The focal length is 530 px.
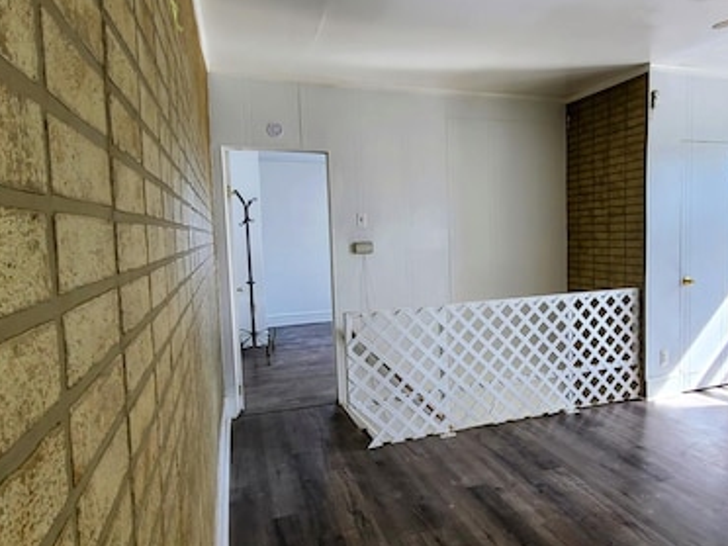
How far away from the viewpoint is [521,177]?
15.6 ft

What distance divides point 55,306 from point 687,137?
15.1 ft

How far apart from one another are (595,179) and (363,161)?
6.76 feet

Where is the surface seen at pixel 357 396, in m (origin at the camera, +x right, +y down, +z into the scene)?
(-0.02, 0.84, 3.61)

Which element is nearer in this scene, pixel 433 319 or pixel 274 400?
pixel 433 319

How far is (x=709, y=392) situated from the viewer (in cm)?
405

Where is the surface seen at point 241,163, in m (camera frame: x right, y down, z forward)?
(-1.44, -1.34, 6.67)

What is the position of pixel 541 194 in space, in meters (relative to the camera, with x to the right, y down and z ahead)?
(1.70, -0.74, 4.81)

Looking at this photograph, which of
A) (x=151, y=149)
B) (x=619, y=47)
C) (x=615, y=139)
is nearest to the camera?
(x=151, y=149)

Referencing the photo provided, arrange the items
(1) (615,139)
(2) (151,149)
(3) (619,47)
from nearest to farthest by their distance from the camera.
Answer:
(2) (151,149), (3) (619,47), (1) (615,139)

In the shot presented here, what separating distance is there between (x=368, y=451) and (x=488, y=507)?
998 mm

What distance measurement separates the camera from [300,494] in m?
2.87

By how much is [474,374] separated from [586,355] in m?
1.01

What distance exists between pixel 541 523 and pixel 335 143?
307 centimetres

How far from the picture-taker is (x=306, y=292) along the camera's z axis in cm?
776

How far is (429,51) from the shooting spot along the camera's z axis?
11.6 ft

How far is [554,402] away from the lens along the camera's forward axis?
12.7ft

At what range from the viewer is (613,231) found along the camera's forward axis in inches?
168

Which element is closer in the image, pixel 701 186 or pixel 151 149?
pixel 151 149

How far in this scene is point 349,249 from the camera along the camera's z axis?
14.2 feet

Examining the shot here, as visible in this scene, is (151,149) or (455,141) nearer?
(151,149)

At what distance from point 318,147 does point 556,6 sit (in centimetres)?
206

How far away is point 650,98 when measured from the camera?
3797 mm
